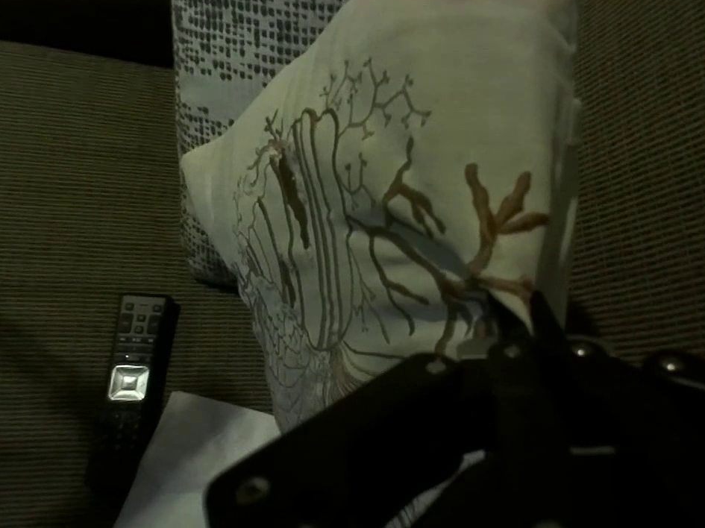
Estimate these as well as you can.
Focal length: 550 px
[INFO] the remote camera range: 53 centimetres
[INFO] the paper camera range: 55 centimetres
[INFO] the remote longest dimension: 20 centimetres
